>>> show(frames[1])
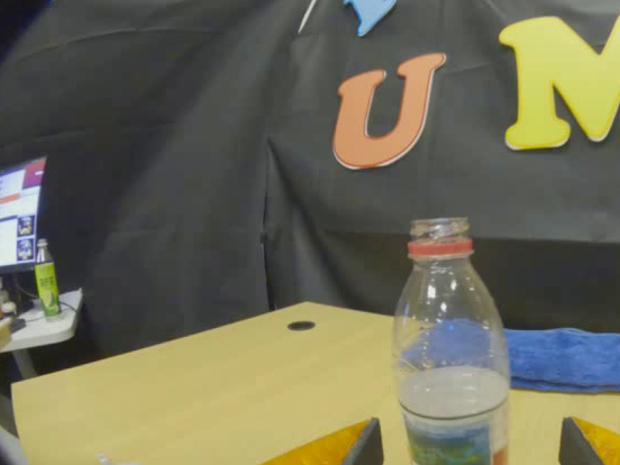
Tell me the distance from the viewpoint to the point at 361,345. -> 58.2 cm
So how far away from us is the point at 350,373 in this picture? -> 47.4 cm
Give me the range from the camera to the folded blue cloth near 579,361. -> 32.6 cm
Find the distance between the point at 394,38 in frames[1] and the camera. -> 85.8 cm
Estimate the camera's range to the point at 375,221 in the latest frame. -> 78.5 cm
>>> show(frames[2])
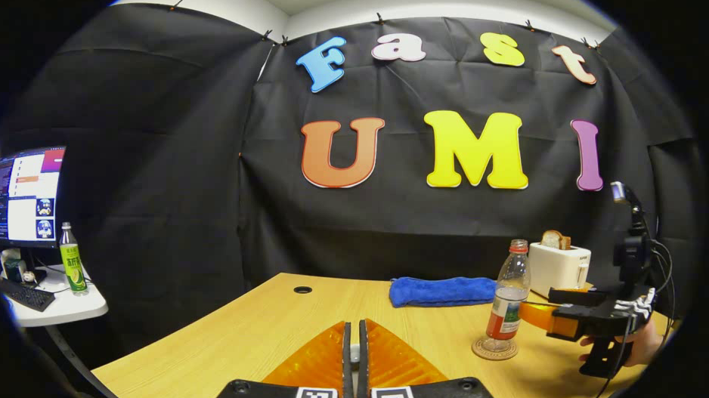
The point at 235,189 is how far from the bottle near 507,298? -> 98.8 cm
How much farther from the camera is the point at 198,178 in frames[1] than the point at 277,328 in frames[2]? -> 76.5 cm
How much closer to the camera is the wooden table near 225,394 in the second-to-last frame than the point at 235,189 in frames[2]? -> 45.2 cm
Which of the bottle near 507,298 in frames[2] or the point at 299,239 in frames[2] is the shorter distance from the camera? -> The bottle near 507,298 in frames[2]
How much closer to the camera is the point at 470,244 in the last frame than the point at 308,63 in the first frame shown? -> 49.0 cm
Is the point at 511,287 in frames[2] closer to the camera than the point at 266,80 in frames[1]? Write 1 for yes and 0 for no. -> 1
